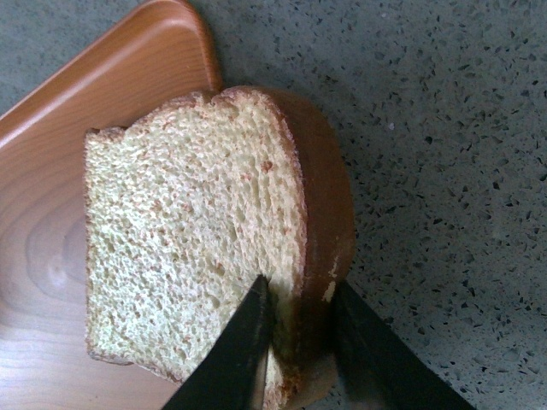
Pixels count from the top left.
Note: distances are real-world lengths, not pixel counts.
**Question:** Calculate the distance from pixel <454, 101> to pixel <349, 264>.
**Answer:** 66 mm.

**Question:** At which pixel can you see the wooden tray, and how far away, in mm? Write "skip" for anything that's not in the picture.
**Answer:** <112, 77>, 186 mm

